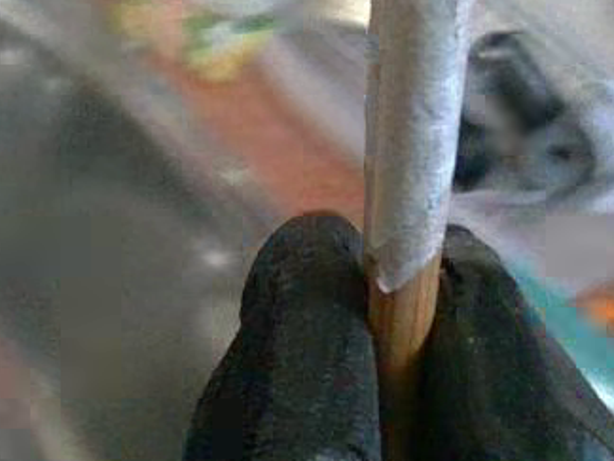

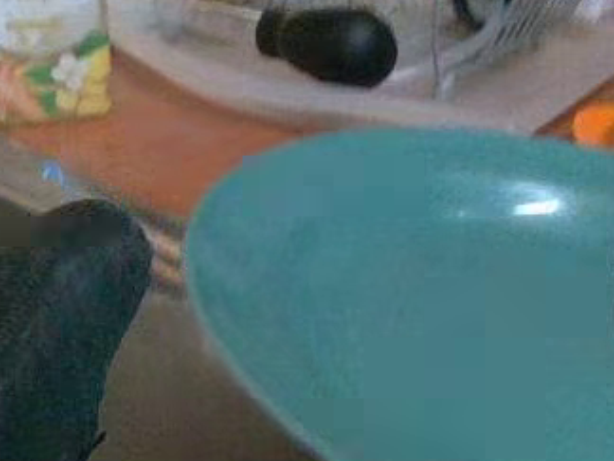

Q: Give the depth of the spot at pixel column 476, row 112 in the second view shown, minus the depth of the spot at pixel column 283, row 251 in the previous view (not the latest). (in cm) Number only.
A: 32.6
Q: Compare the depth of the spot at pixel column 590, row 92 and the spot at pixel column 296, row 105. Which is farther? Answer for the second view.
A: spot at pixel column 590, row 92
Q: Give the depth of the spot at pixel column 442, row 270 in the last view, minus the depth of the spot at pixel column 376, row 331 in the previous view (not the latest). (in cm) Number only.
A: 19.2
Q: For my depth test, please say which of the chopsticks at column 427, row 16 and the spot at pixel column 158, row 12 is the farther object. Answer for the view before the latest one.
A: spot at pixel column 158, row 12
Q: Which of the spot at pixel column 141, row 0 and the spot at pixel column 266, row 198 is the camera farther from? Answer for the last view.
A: spot at pixel column 141, row 0
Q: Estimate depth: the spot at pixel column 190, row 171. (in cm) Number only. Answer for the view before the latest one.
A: 33.1
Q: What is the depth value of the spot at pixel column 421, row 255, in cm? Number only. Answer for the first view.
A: 7.0
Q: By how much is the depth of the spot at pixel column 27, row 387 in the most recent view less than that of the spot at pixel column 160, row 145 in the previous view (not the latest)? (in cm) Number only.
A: 26.7
